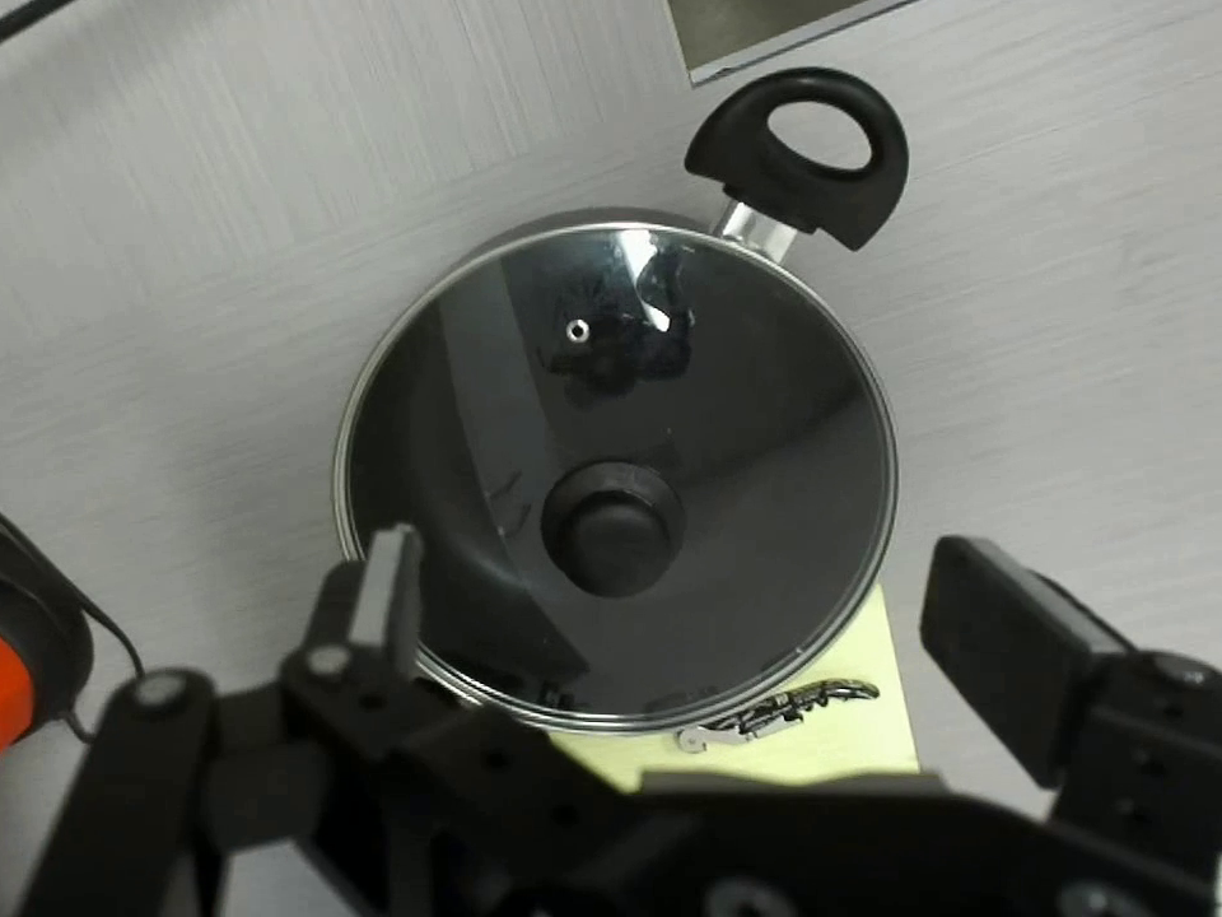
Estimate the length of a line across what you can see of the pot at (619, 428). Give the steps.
True size ≈ 23.5 cm
Opposite edges: (550, 219), (816, 654)
Size in the image = √((816 - 550)² + (654 - 219)²) = 510 px
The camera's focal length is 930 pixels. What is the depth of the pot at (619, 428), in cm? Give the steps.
Distance = focal length × true size / size in the image = 930 × 23.5 / 510 = 42.9 cm
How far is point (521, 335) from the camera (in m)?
0.436
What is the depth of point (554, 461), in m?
0.498
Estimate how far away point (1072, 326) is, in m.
0.483
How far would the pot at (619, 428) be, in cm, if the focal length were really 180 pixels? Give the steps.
Distance = focal length × true size / size in the image = 180 × 23.5 / 510 = 8.3 cm
